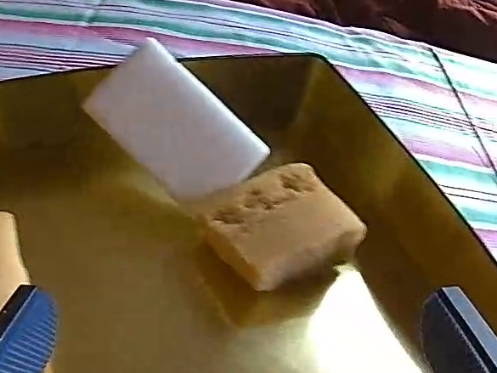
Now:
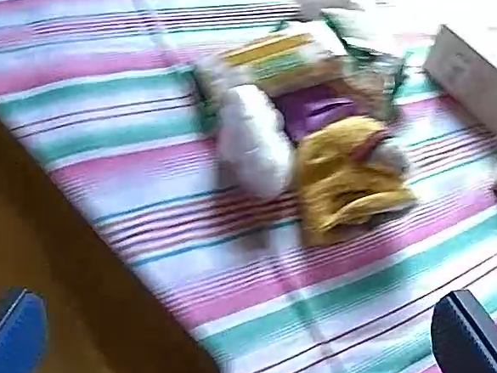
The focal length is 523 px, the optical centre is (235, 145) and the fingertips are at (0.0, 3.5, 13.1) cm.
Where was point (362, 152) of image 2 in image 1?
out of view
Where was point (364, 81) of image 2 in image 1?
out of view
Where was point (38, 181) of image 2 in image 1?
[459, 232]
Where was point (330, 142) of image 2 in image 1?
out of view
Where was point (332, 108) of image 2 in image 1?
out of view
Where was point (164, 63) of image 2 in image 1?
[489, 163]
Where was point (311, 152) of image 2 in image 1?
out of view
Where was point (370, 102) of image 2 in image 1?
out of view
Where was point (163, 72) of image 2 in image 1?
[489, 171]
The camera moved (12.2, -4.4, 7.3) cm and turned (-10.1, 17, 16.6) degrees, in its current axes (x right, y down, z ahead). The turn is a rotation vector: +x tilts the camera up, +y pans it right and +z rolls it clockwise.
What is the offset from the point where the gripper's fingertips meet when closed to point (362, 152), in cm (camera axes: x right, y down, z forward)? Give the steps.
In image 1: out of view, so can't triangulate
Depth by eye: about 28.1 cm
Right of the camera: about 7.0 cm
Down from the camera: about 0.3 cm
Offset = (right, down, depth) - fingertips = (7.0, 0.3, 28.1) - (0.0, 3.5, 13.1) = (7.0, -3.2, 15.0) cm
Between the fingers? no
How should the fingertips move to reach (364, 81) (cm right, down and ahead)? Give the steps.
In image 1: out of view, so can't triangulate
Depth by eye: about 34.1 cm
Right of the camera: about 8.6 cm
Down from the camera: about -4.3 cm
Offset = (right, down, depth) - fingertips = (8.6, -4.3, 34.1) - (0.0, 3.5, 13.1) = (8.6, -7.8, 21.0) cm
Between the fingers? no
